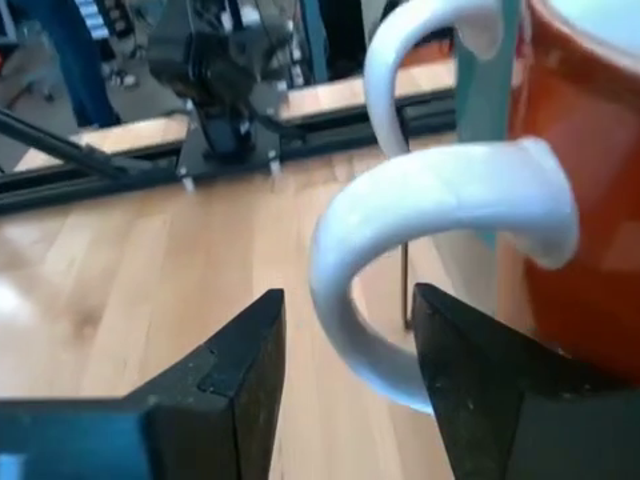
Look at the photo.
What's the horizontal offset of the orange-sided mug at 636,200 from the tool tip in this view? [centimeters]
right 3.0

